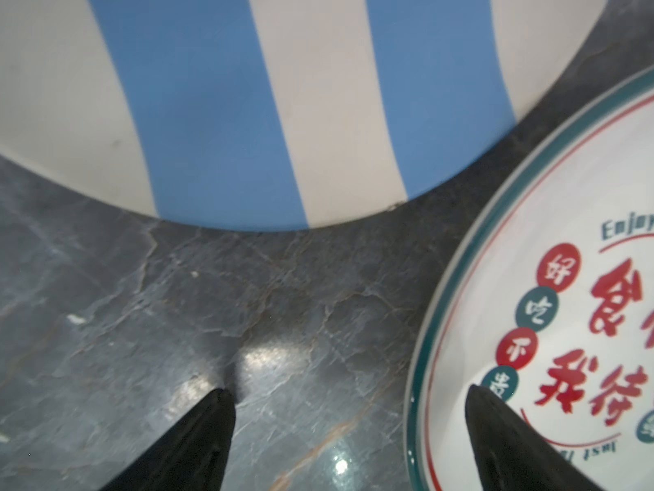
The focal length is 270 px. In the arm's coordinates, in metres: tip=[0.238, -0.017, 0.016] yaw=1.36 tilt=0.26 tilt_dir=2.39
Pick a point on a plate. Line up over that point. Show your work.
Plate: at (588, 311)
Going straight down, the gripper lands at: (342, 378)
Gap right in the picture ≈ 0.098 m
Gap up in the picture ≈ 0.021 m
Picture right, in the arm's axes = (cos(yaw), sin(yaw)) = (cos(1.36), sin(1.36)) = (0.209, 0.978)
Picture up, in the arm's axes = (-sin(yaw), cos(yaw)) = (-0.978, 0.209)
Move = gap right × picture right + gap up × picture up = 0.098 × (0.209, 0.978) + 0.021 × (-0.978, 0.209) = (0.000, 0.100) m
Goal = tip + move = (0.238, -0.017) + (0.000, 0.100) = (0.238, 0.083) m
Length of the move = √(0.000² + 0.100²) = 0.100 m
Lined up before moving (within 0.02 m)? 0.100 ≥ 0.02, so no
